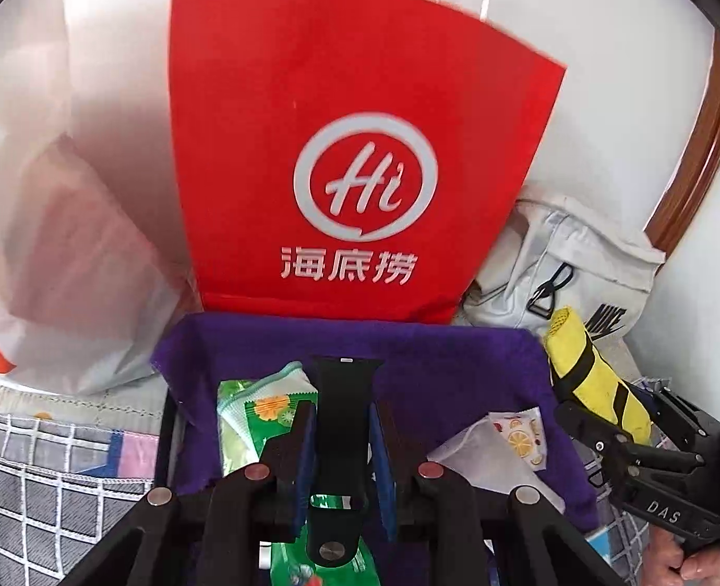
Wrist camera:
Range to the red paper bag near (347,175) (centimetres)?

17.6

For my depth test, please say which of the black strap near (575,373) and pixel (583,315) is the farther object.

pixel (583,315)

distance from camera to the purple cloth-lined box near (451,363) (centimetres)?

28.6

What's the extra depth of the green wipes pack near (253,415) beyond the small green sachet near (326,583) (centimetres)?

6.2

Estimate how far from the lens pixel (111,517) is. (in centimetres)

12.9

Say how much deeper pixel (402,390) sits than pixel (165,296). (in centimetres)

4.2

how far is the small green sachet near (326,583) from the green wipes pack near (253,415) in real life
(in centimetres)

10.6

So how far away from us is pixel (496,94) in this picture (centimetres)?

14.7

